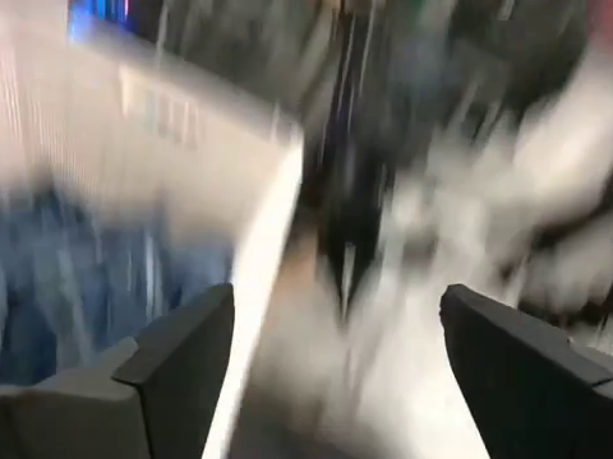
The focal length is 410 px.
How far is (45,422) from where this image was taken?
40mm

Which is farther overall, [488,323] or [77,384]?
[488,323]

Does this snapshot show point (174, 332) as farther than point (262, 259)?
No

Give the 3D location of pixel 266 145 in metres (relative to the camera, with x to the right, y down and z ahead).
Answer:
(-0.037, -0.078, 0.386)

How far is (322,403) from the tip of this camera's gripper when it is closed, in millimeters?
393

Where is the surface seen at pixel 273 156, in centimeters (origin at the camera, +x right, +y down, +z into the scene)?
(-3.0, -6.8, 38.2)

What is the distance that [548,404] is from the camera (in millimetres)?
66

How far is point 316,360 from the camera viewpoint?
0.468m

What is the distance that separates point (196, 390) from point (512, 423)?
0.060 m

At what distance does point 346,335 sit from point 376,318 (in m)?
0.048

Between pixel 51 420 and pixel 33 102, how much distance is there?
17.58 inches

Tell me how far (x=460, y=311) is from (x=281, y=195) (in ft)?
0.882

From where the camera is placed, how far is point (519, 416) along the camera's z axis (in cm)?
7.3

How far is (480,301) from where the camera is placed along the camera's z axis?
91mm

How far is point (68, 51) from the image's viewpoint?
376 millimetres

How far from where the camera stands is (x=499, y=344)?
0.078 m

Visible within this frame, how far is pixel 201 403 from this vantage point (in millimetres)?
82

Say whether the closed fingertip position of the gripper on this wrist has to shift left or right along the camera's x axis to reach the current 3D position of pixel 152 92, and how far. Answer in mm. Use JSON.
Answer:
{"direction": "left", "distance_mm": 150}

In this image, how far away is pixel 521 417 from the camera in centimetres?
7.3

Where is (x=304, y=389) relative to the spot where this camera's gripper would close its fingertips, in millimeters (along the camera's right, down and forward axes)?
(-12, 161, 354)

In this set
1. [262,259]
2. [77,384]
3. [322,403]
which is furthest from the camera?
[322,403]

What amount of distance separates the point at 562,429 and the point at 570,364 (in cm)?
1.0

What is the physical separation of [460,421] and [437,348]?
8.4 centimetres

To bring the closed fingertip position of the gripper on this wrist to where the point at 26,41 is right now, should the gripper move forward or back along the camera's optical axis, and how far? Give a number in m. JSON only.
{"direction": "forward", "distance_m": 0.264}

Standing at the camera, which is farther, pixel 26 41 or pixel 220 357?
pixel 26 41

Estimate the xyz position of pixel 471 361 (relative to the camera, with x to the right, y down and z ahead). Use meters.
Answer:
(0.036, 0.029, 0.089)

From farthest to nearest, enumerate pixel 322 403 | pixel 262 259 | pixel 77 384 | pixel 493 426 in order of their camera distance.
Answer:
pixel 322 403 → pixel 262 259 → pixel 493 426 → pixel 77 384
